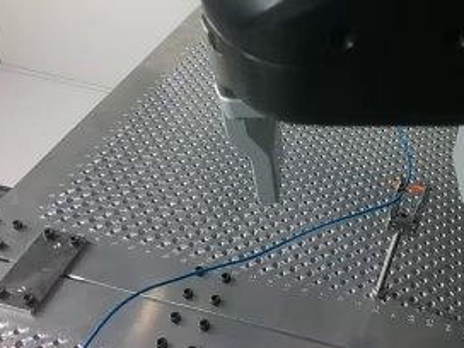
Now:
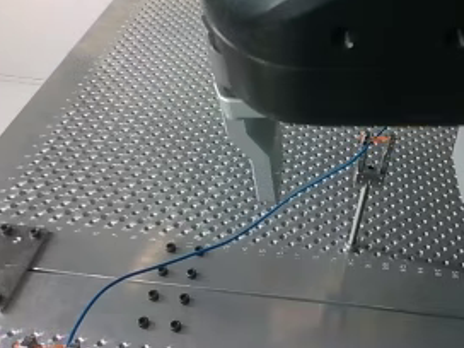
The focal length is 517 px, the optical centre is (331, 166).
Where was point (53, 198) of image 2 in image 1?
[97, 209]
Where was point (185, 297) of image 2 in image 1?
[205, 323]
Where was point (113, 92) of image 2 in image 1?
[168, 111]
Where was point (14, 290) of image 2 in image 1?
[46, 295]
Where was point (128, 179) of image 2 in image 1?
[170, 198]
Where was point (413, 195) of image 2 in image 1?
[450, 246]
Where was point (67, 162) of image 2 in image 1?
[115, 175]
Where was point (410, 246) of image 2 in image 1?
[440, 300]
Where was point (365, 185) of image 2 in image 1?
[398, 231]
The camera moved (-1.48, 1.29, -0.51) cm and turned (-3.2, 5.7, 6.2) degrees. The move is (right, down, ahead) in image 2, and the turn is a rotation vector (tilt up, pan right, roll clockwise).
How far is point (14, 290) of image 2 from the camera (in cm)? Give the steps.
Match in image 1: (46, 295)
Lens distortion: small
Without the rotation = (46, 295) rotated by (3.2, -5.7, -6.2) degrees = (-5, 306)
Disparity in x = -5 − 14 = -19 px
Pixels from centre = -5 − 331 = -336 px
Depth = (focal length × move right − pixels from centre × move ahead) / disparity = (517 × (-1.48) − (-336) × (-0.51)) / (-19) = (-765.16 − 171.36) / (-19) = -936.52 / (-19) = 49.3 cm
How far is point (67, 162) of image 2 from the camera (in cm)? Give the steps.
Match in image 1: (115, 175)
Lens distortion: small
Without the rotation = (115, 175) rotated by (3.2, -5.7, -6.2) degrees = (53, 173)
Disparity in x = 53 − 67 = -14 px
Pixels from centre = 53 − 331 = -278 px
Depth = (focal length × move right − pixels from centre × move ahead) / disparity = (517 × (-1.48) − (-278) × (-0.51)) / (-14) = (-765.16 − 141.78) / (-14) = -906.94 / (-14) = 64.8 cm
